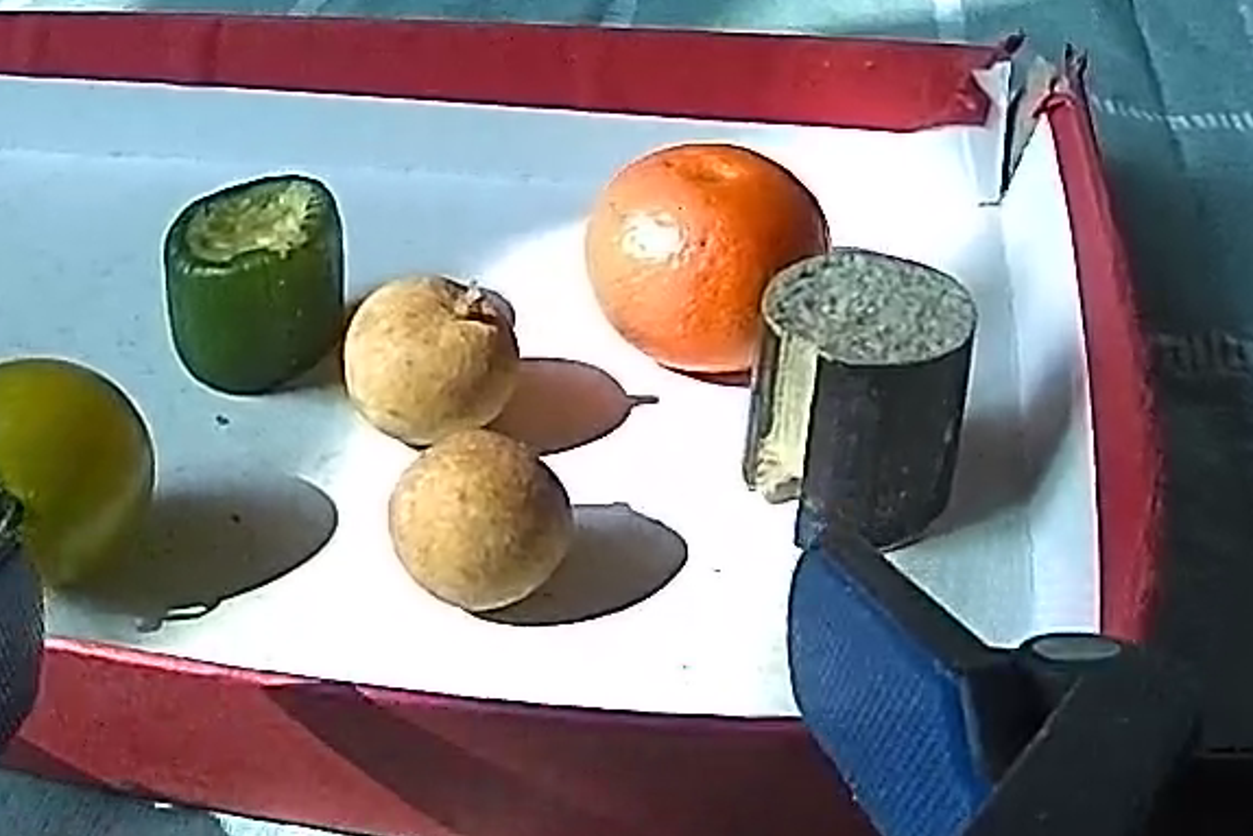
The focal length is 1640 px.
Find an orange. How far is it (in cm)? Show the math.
Pixel: (682, 241)
Edges: (636, 345), (755, 152)
Size in pixels = sqrt((755 - 636)**2 + (345 - 152)**2) = 227 px
Physical size ~ 4.0 cm
Depth = focal length * physical size / size in pixels = 1640 * 4.0 / 227 = 28.9 cm
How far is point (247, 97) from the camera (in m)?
0.367
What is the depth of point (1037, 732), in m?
0.091
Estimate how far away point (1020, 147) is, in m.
0.326
